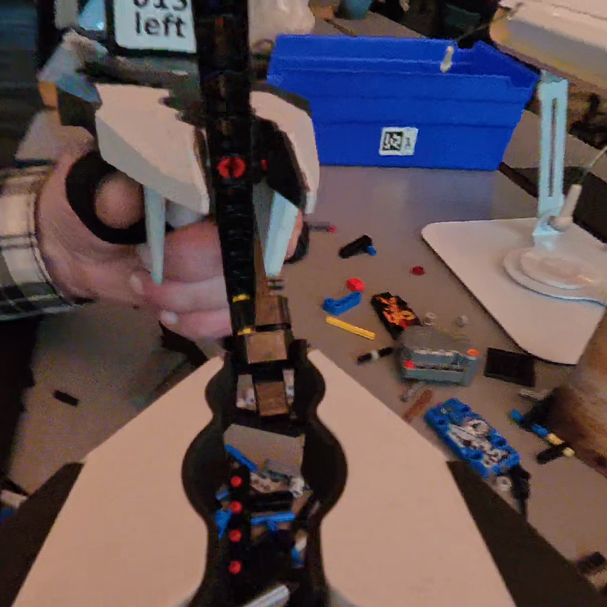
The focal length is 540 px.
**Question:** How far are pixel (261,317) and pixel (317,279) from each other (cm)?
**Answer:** 33.0 cm.

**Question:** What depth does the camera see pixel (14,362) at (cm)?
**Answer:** 31.9 cm.

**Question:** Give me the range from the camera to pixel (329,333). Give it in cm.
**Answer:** 40.3 cm.

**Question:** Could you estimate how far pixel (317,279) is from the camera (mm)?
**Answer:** 469 mm.

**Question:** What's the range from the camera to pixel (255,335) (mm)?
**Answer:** 139 mm.

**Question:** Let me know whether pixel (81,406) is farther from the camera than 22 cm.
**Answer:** Yes.

